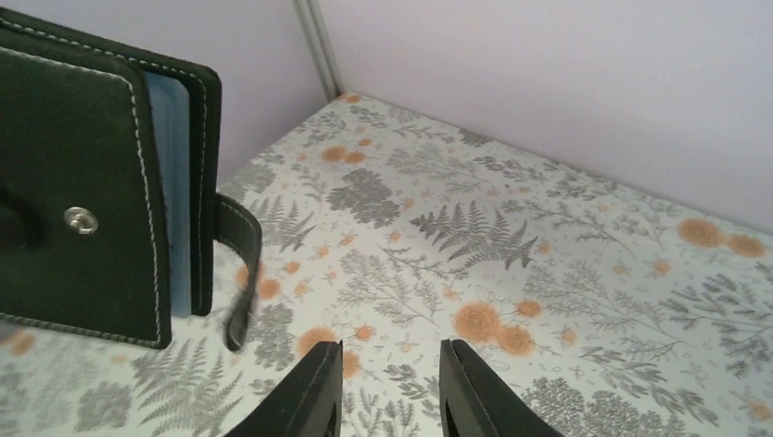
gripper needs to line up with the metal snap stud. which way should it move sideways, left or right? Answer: left
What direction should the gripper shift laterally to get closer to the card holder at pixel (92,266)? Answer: left
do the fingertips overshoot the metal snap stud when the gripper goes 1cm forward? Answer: no
